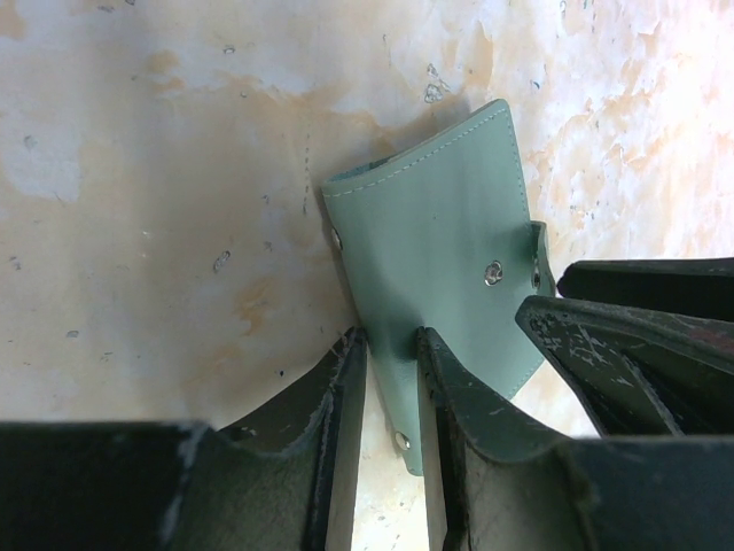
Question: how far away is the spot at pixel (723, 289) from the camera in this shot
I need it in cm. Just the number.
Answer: 12.1

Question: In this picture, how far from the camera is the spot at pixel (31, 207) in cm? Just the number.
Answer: 9.8

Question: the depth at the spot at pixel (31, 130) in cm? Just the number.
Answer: 9.6

